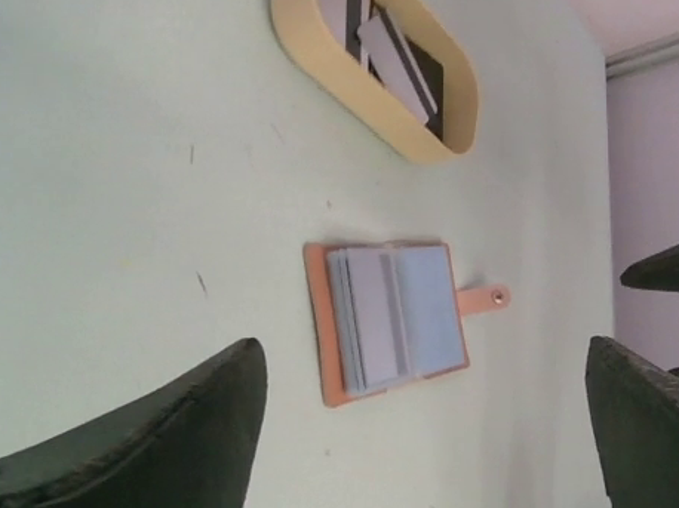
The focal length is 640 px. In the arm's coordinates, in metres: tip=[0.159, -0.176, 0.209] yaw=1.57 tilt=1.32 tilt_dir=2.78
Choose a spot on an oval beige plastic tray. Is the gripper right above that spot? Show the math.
Oval beige plastic tray: pixel (338, 73)
Going straight down, the gripper lands at: (35, 394)
Gap right in the picture ≈ 0.141 m
Gap up in the picture ≈ 0.212 m
Picture right, in the arm's axes = (cos(yaw), sin(yaw)) = (cos(1.57), sin(1.57)) = (0.001, 1.000)
Picture up, in the arm's axes = (-sin(yaw), cos(yaw)) = (-1.000, 0.001)
Move = gap right × picture right + gap up × picture up = 0.141 × (0.001, 1.000) + 0.212 × (-1.000, 0.001) = (-0.212, 0.141) m
Target = tip + move = (0.159, -0.176) + (-0.212, 0.141) = (-0.053, -0.035) m
Length of the move = √((-0.212)² + 0.141²) = 0.255 m
Lined up (within 0.02 m)? 0.255 ≥ 0.02, so no
